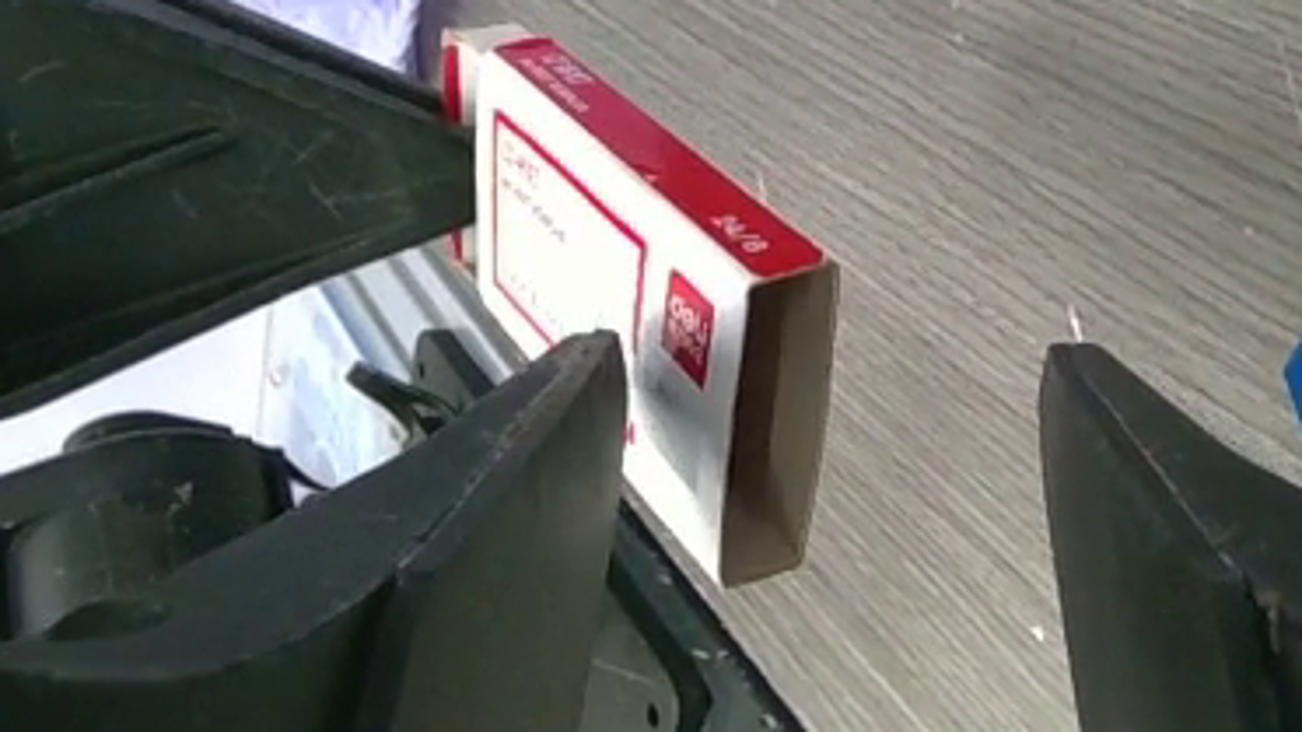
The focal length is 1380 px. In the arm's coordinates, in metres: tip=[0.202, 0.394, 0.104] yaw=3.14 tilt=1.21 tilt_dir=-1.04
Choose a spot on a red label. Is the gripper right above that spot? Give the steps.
Red label: at (740, 225)
Going straight down, the gripper lands at: (829, 373)
Gap right in the image ≈ 0.002 m
Gap up in the image ≈ 0.015 m
Image right, in the arm's axes = (cos(yaw), sin(yaw)) = (cos(3.14), sin(3.14)) = (-1.000, 0.002)
Image up, in the arm's axes = (-sin(yaw), cos(yaw)) = (-0.002, -1.000)
Move = gap right × image right + gap up × image up = 0.002 × (-1.000, 0.002) + 0.015 × (-0.002, -1.000) = (-0.002, -0.015) m
New position = tip + move = (0.202, 0.394) + (-0.002, -0.015) = (0.200, 0.379) m
Distance to move = √((-0.002)² + (-0.015)²) = 0.015 m
Lined up (within 0.02 m)? 0.015 < 0.02, so yes
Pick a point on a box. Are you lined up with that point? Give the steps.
Box: at (614, 229)
Going straight down, the gripper lands at: (829, 373)
Gap right in the image ≈ -0.018 m
Gap up in the image ≈ 0.016 m
Image right, in the arm's axes = (cos(yaw), sin(yaw)) = (cos(3.14), sin(3.14)) = (-1.000, 0.002)
Image up, in the arm's axes = (-sin(yaw), cos(yaw)) = (-0.002, -1.000)
Move = gap right × image right + gap up × image up = -0.018 × (-1.000, 0.002) + 0.016 × (-0.002, -1.000) = (0.018, -0.016) m
New position = tip + move = (0.202, 0.394) + (0.018, -0.016) = (0.220, 0.378) m
Distance to move = √(0.018² + (-0.016)²) = 0.024 m
Lined up (within 0.02 m)? 0.024 ≥ 0.02, so no
